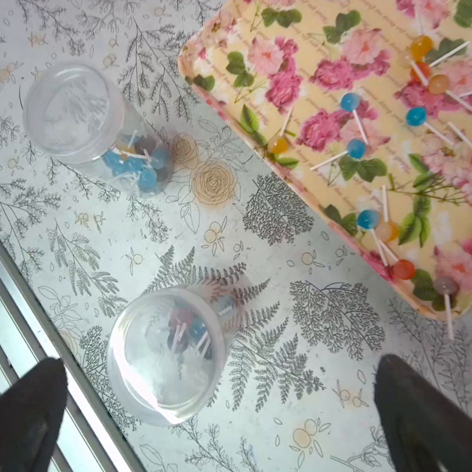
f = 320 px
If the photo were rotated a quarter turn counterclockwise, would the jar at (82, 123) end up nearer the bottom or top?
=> bottom
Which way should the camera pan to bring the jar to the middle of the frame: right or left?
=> left
